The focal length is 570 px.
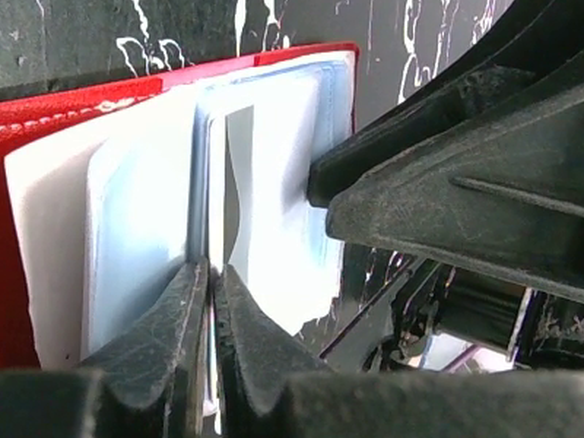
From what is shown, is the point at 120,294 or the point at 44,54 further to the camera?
the point at 120,294

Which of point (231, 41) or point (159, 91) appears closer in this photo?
point (159, 91)

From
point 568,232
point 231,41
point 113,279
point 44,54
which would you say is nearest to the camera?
point 44,54

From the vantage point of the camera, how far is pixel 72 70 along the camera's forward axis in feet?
0.336

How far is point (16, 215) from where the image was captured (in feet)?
0.311

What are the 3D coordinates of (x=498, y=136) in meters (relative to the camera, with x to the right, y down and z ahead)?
(0.053, -0.021, 0.155)

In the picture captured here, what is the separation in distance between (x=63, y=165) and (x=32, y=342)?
3.7 cm

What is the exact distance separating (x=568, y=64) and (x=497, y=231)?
0.047 meters

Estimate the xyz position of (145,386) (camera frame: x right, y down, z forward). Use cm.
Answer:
(-1.9, 2.2, 7.3)

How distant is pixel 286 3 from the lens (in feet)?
0.543

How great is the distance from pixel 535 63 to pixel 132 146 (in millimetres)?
131

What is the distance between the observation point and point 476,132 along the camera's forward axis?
0.155 m

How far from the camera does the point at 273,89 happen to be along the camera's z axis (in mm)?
158

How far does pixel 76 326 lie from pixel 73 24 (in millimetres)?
61

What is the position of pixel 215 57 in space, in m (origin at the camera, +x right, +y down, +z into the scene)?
(-0.019, -0.040, 0.141)

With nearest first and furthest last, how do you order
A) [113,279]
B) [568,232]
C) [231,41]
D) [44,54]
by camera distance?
[44,54] < [113,279] < [231,41] < [568,232]

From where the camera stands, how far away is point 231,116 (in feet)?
0.471

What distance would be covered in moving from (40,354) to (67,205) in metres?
0.030

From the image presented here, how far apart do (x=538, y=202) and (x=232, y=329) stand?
0.334 feet

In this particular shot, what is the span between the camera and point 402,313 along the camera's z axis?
1.256ft

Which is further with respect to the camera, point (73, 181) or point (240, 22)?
point (240, 22)

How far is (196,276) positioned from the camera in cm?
13.2

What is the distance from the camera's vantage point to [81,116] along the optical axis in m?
0.104
